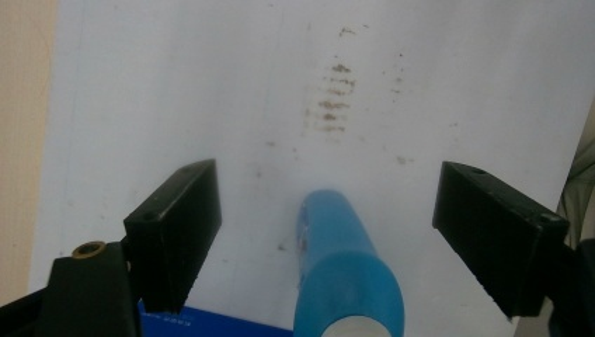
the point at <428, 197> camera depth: 29.3 cm
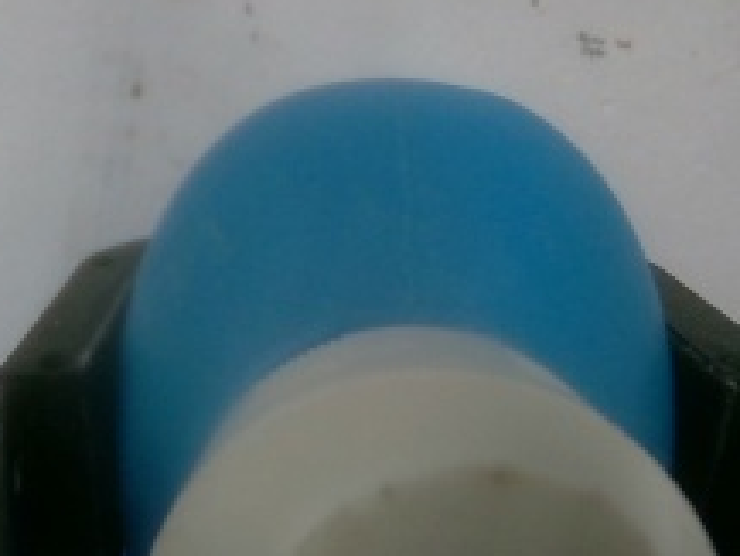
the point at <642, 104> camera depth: 22.9 cm
